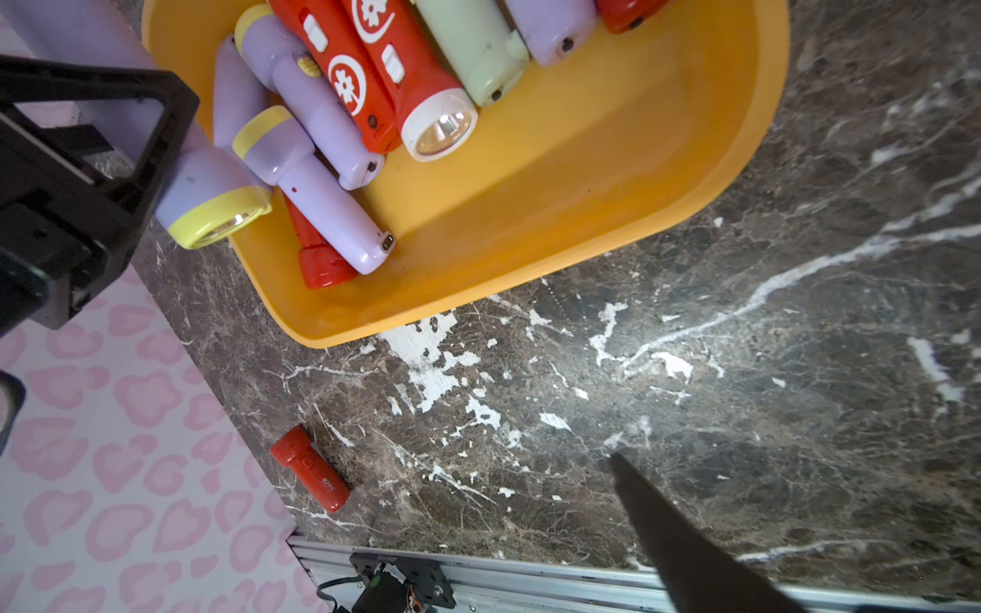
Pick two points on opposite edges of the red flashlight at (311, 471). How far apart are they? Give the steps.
True span ~ 11.2 cm
Opposite edges: (284, 435), (339, 508)
Span in pixels = sqrt((339 - 284)**2 + (508 - 435)**2) = 91 px
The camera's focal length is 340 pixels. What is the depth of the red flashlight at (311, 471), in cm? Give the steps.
Depth = focal length * true span / span in pixels = 340 * 11.2 / 91 = 41.8 cm
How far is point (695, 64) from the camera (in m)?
0.16
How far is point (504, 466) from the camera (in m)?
0.29
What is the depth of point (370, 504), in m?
0.39
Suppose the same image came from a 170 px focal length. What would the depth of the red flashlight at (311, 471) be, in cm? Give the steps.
Depth = focal length * true span / span in pixels = 170 * 11.2 / 91 = 20.9 cm
